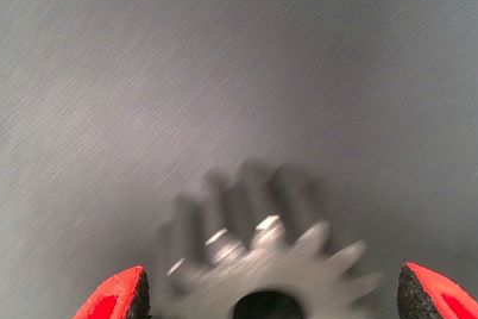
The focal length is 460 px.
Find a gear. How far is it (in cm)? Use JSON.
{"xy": [258, 311], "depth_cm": 9.2}
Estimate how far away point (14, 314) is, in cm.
10.6
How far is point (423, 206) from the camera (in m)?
0.107
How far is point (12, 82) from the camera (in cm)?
8.5
